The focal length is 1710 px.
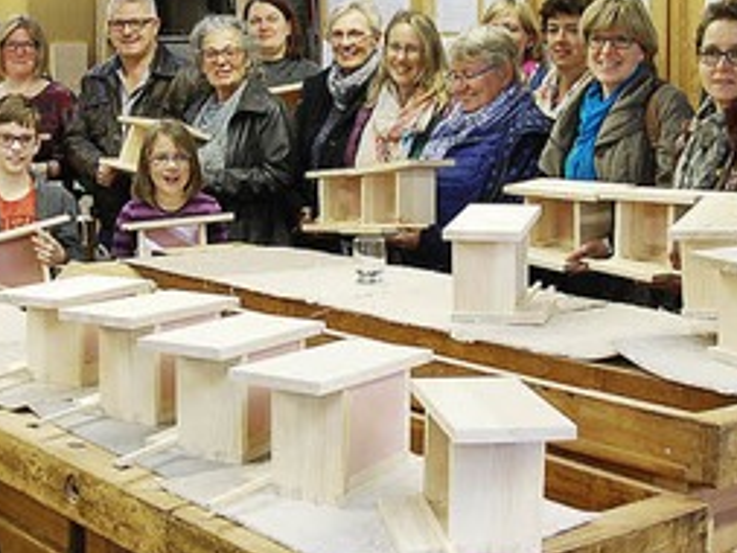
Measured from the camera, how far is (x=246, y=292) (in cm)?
312

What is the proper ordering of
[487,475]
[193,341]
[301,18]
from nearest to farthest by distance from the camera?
[487,475] < [193,341] < [301,18]

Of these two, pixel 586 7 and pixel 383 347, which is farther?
pixel 586 7

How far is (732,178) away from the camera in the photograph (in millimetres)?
3860

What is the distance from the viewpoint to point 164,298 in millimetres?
2501

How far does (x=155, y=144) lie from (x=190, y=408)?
2643 millimetres

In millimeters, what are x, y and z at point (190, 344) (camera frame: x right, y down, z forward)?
(-223, 86, 2148)

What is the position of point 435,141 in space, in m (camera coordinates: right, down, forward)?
(0.19, -0.38, 4.76)

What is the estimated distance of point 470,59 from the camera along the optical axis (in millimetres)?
4650

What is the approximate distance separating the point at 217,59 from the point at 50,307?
2999 millimetres

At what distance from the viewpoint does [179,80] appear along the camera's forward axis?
18.8 ft

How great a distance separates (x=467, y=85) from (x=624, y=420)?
8.40 ft

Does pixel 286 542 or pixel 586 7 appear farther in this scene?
pixel 586 7

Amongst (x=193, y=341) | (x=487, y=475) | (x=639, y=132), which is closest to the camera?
(x=487, y=475)

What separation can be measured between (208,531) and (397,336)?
90 centimetres

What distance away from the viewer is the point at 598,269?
3.51m

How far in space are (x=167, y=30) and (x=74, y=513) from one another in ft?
23.6

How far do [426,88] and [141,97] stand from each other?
1.22 meters

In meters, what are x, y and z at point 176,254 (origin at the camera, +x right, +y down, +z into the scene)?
(-0.41, -0.05, 3.64)

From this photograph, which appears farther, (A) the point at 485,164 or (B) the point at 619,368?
(A) the point at 485,164

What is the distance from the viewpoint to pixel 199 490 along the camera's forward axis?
2.05 m

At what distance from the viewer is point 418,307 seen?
2.89m

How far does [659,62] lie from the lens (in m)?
5.48
